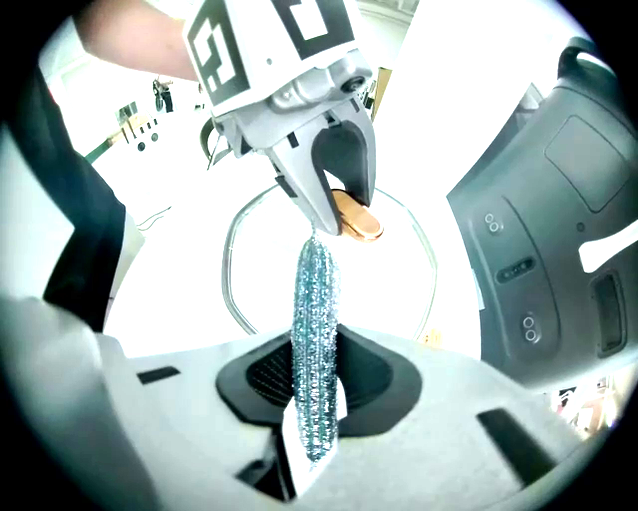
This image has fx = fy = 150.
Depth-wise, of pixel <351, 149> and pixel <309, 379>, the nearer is pixel <309, 379>.
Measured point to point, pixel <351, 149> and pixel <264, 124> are 8.8 cm apart.
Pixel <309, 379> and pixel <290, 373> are 1.4 cm apart.
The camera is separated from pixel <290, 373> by 7.3 cm.
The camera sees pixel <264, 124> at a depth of 6.8 cm.
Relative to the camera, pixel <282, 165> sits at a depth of 8.9 cm.
